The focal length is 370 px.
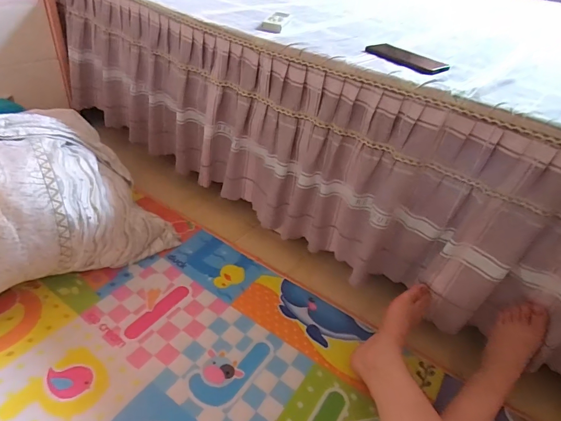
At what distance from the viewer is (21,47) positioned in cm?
109.4

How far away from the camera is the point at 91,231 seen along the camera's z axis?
2.332 ft

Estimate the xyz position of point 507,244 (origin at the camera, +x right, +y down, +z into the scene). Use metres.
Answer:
(0.387, 0.057, 0.629)

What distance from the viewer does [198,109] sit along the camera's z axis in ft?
3.195

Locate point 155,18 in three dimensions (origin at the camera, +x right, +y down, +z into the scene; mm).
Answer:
(-311, -479, 920)

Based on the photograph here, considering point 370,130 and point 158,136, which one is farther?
point 158,136

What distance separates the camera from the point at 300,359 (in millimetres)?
728

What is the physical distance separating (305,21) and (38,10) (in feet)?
2.595

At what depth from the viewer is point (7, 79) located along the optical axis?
43.41 inches

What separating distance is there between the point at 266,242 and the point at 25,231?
54.0 cm

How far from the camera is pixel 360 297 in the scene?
0.805 metres

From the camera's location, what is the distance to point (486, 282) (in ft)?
2.158

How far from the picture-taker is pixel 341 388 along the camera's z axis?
0.686 metres

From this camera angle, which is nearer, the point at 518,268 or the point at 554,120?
the point at 554,120

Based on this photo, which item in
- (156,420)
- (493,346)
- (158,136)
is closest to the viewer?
(156,420)

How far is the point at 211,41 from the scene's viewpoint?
0.850m

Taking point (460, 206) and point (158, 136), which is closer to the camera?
point (460, 206)

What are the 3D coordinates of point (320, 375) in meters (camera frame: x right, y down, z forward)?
(0.078, 0.316, 0.709)

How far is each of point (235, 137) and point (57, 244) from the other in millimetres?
458

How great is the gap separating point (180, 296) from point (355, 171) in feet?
1.512

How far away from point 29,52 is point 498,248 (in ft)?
4.404

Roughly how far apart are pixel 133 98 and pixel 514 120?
3.120 feet

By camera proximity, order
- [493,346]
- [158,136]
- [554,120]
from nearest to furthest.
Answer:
[554,120] < [493,346] < [158,136]
